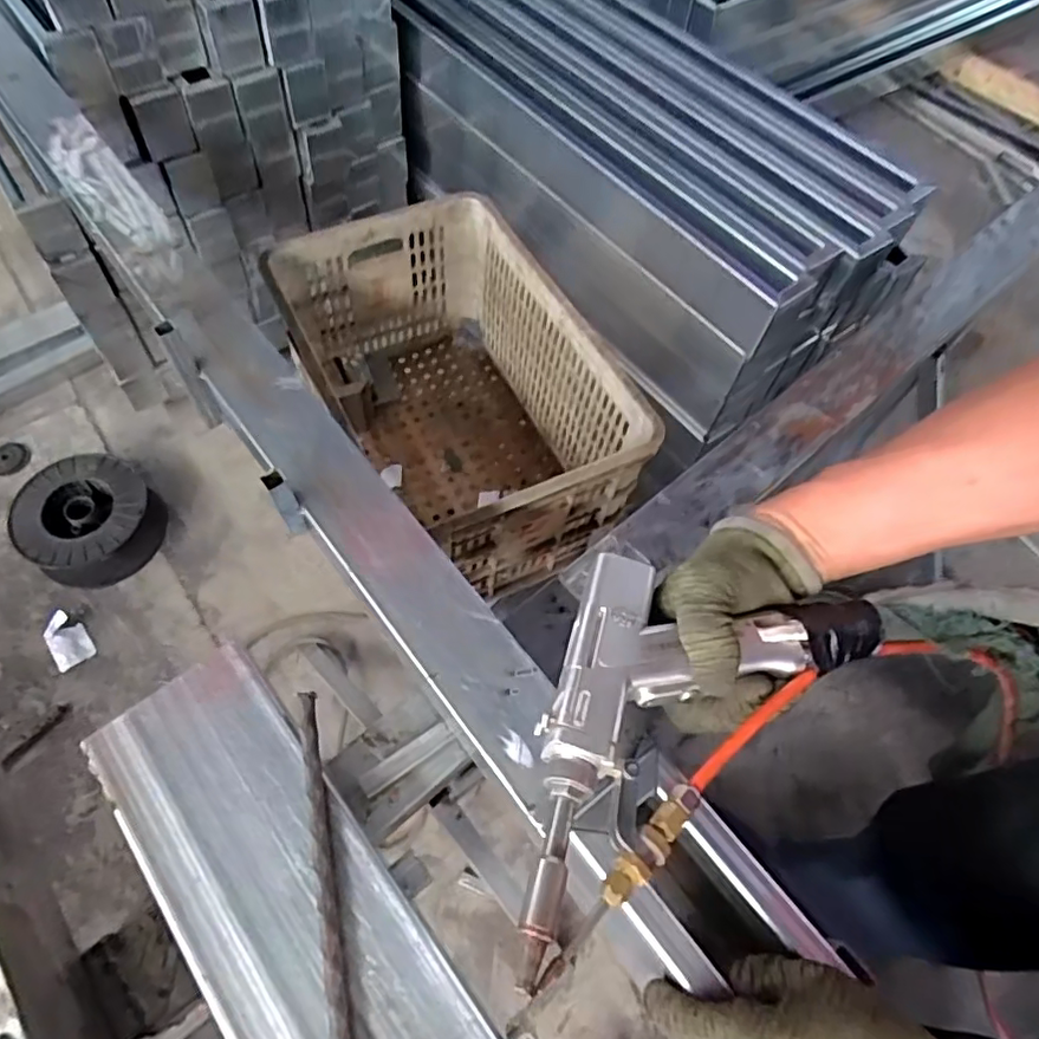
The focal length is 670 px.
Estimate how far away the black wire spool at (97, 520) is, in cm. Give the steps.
Edges: (7, 520), (168, 520)
True size ≈ 33.0 cm
Size in the image = 168 - 7 = 161 px
Depth = focal length × true size / size in the image = 670 × 33.0 / 161 = 137.3 cm
